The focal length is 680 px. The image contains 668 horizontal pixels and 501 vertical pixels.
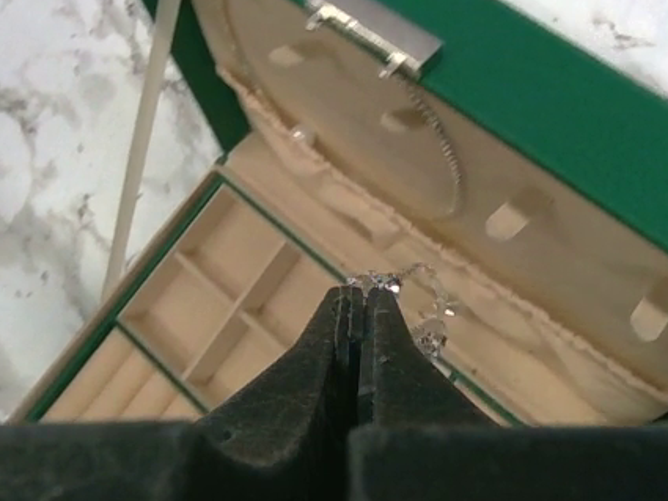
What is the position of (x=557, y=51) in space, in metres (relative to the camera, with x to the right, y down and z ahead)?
(0.046, -0.041, 0.136)

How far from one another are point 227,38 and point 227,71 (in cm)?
2.3

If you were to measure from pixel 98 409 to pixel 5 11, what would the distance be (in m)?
0.30

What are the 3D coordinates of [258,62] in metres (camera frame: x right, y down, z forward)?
(-0.028, -0.071, 0.257)

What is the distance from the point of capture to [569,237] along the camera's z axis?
0.18m

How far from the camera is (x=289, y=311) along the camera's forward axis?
329 mm

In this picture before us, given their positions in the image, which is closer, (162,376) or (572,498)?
(572,498)

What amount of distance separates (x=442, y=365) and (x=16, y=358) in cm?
27.0

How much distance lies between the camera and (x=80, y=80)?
0.45m

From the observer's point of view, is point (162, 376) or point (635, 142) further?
point (162, 376)

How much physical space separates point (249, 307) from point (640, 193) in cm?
22.9

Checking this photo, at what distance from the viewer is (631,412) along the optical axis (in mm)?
238

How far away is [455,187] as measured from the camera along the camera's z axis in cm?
21.1

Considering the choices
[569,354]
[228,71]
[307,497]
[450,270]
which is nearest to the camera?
[307,497]

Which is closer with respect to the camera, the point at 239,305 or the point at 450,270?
the point at 450,270

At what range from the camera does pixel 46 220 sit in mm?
434

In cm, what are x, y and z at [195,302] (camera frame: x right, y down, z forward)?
(-6.6, 2.5, 34.0)

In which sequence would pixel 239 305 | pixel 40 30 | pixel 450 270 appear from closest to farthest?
pixel 450 270 → pixel 239 305 → pixel 40 30

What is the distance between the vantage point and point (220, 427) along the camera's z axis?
77mm

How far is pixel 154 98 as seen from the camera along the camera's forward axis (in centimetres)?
26.9

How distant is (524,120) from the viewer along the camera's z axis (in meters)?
0.13

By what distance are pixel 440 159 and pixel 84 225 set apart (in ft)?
0.95

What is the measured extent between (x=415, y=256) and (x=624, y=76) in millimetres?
141
